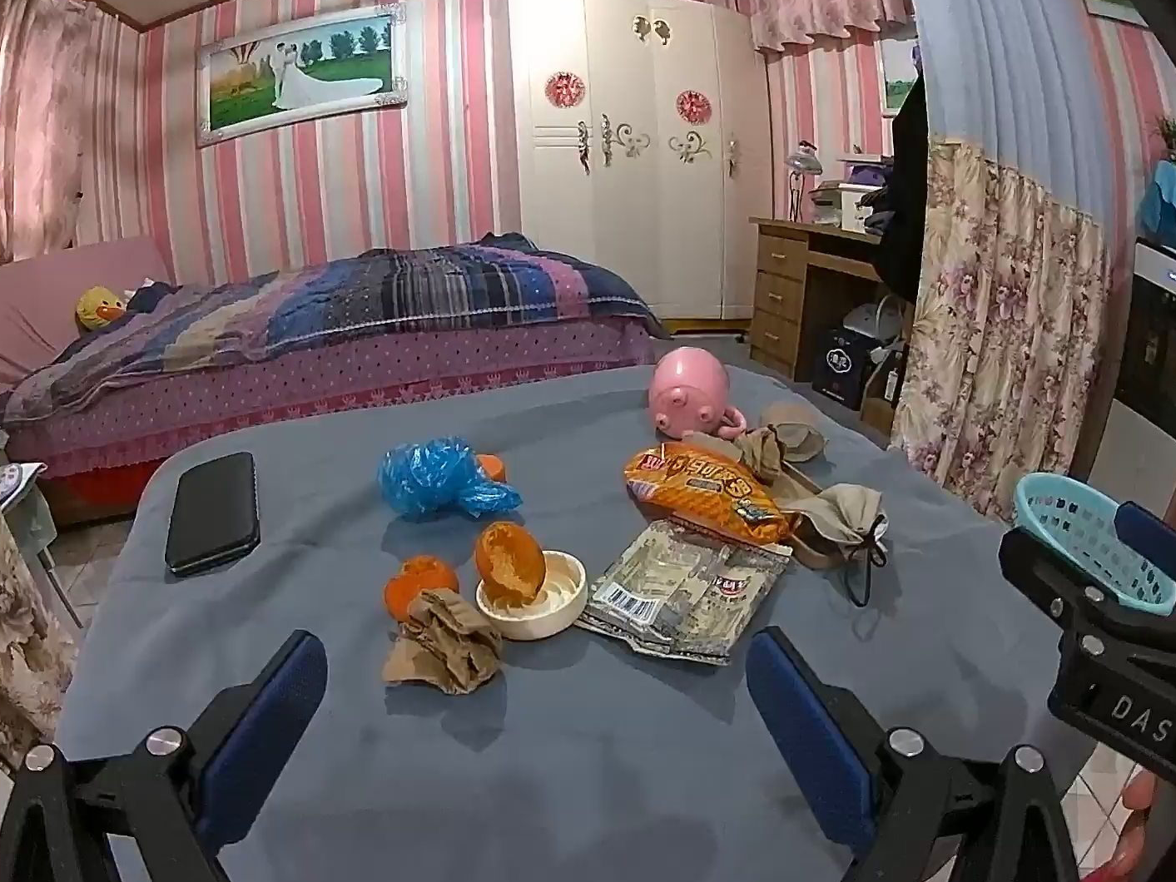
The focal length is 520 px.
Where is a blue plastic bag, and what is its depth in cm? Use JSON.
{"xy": [424, 478], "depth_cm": 34.2}
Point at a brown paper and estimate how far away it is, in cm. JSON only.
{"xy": [448, 646], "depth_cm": 23.1}
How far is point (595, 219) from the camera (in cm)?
245.5
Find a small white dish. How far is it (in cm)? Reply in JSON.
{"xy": [563, 594], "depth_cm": 28.3}
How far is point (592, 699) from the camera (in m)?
0.232
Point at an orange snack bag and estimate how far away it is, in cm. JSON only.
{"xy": [711, 493], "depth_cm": 32.1}
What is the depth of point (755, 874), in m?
0.146
